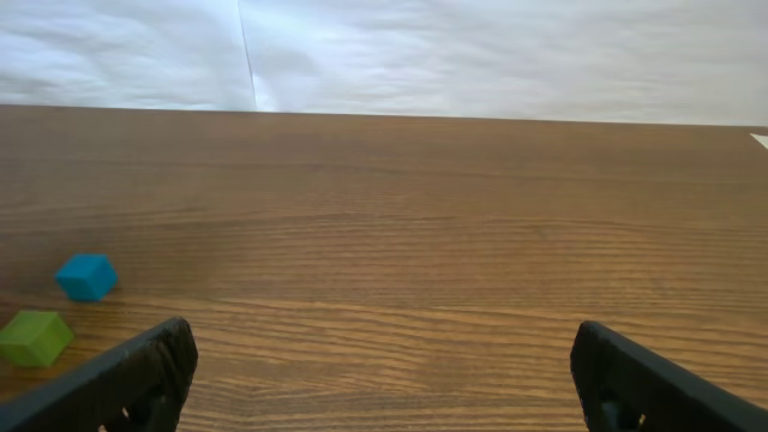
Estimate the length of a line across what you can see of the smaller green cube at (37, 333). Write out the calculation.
Real size ≈ 3.7 cm
Endpoints: (37, 311), (37, 366)
Size in the image = 366 − 311 = 55 px
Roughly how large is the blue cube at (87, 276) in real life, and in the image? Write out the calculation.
Real size ≈ 4.0 cm
Endpoints: (68, 296), (106, 258)
Size in the image = √((106 − 68)² + (296 − 258)²) = 54 px
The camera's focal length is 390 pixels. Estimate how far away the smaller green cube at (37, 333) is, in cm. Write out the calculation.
Distance = focal length × real size ÷ size in the image = 390 × 3.7 ÷ 55 = 26.2 cm
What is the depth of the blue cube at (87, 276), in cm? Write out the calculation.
Distance = focal length × real size ÷ size in the image = 390 × 4.0 ÷ 54 = 28.9 cm
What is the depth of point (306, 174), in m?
0.473
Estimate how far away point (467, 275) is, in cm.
34.3
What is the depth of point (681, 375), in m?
0.071
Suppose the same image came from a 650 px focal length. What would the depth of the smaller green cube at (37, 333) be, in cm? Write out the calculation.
Distance = focal length × real size ÷ size in the image = 650 × 3.7 ÷ 55 = 43.7 cm
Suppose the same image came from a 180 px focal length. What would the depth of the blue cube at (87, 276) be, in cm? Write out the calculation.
Distance = focal length × real size ÷ size in the image = 180 × 4.0 ÷ 54 = 13.3 cm
